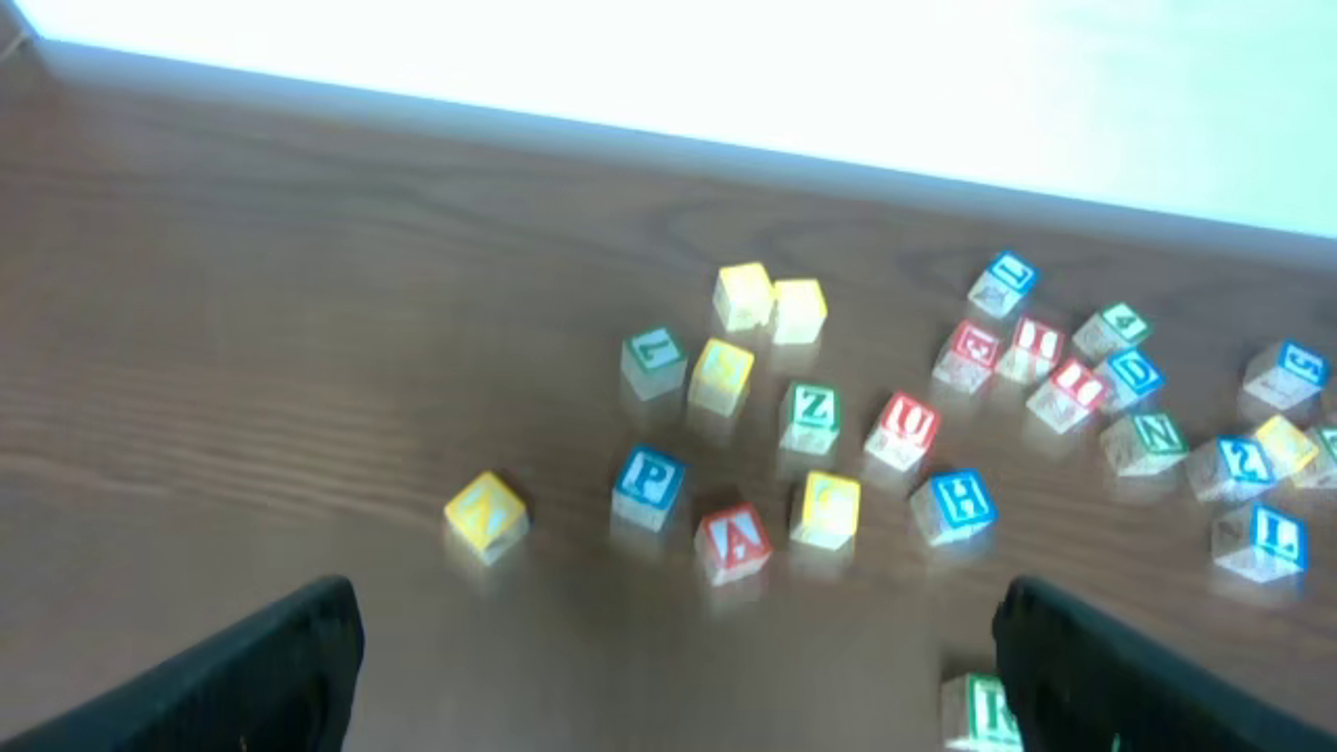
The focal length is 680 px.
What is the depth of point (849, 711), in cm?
34.0
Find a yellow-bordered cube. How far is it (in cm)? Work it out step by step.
Location: (824, 529)
Opposite edges: (820, 545), (836, 478)
Size in the image = sqrt((836 - 820)^2 + (545 - 478)^2) = 69 px
Actual size: about 3.8 cm
Distance = focal length * actual size / size in the image = 680 * 3.8 / 69 = 37.4 cm
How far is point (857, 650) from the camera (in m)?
0.356
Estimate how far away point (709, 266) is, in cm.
48.1
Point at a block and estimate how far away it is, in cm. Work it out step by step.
Location: (1260, 550)
Opposite edges: (1259, 504), (1259, 581)
Size in the image = 581 - 504 = 77 px
Actual size: about 4.6 cm
Distance = focal length * actual size / size in the image = 680 * 4.6 / 77 = 40.6 cm
